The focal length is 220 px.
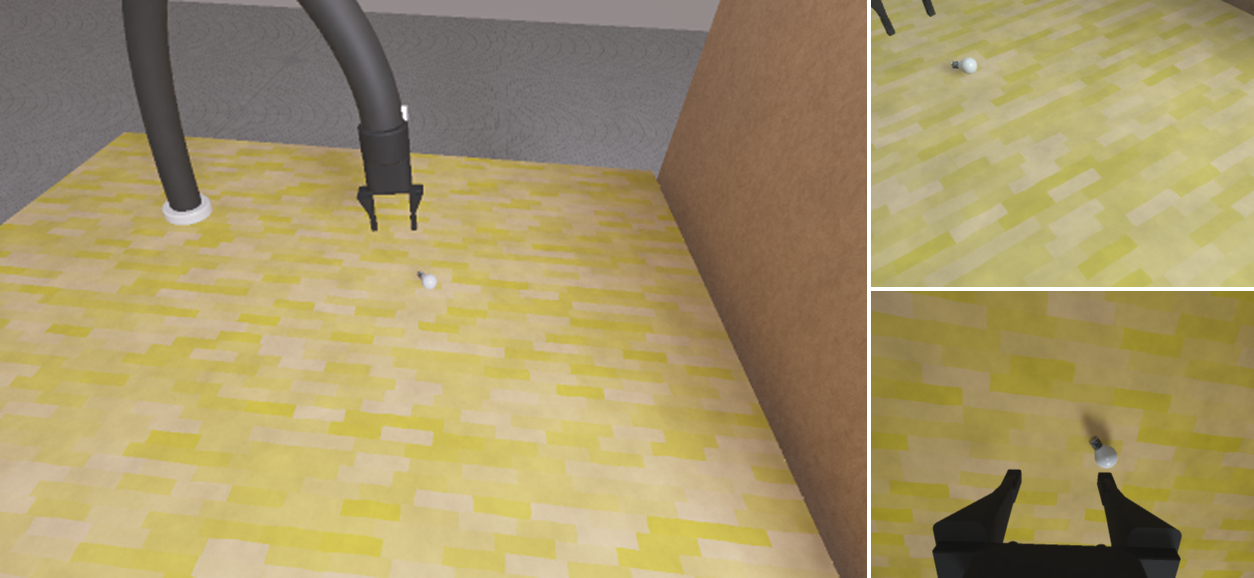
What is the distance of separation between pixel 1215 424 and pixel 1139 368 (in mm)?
118

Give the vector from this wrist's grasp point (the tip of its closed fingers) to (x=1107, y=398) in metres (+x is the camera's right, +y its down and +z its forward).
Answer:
(0.051, -0.070, 0.086)

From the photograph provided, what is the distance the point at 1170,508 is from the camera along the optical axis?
1.001 feet

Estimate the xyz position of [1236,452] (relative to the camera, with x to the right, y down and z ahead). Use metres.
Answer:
(0.219, 0.023, 0.281)

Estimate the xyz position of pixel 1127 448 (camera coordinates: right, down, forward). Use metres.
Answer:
(0.079, 0.018, 0.270)

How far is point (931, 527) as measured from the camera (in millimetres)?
290

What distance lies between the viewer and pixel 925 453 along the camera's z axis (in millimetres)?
255

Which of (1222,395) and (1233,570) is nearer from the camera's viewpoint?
(1222,395)

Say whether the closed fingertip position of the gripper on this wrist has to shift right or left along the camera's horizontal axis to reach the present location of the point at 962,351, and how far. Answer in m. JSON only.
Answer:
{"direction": "left", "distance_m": 0.097}

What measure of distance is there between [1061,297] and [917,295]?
0.428 feet

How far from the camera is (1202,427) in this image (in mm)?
266

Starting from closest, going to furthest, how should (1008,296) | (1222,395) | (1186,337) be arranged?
1. (1008,296)
2. (1186,337)
3. (1222,395)

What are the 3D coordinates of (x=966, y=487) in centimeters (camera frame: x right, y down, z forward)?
(-11.8, 6.6, 27.4)

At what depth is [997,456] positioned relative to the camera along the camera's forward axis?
0.860 feet

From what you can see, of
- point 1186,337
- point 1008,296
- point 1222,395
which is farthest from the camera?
point 1222,395

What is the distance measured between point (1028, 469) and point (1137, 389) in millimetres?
156

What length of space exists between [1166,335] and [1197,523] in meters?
0.259

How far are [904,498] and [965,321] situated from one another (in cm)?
22.1

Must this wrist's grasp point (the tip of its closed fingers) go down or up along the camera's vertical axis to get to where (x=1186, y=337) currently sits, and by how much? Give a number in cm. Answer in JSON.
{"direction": "up", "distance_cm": 13.1}

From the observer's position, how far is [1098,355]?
23.1cm

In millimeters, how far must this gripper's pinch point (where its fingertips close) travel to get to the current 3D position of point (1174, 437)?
177

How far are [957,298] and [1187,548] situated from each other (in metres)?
0.428

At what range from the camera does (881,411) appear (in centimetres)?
23.6

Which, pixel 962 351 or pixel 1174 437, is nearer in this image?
pixel 962 351

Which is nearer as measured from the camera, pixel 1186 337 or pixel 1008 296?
pixel 1008 296

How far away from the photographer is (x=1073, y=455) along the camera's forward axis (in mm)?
268

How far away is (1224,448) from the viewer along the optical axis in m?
0.278
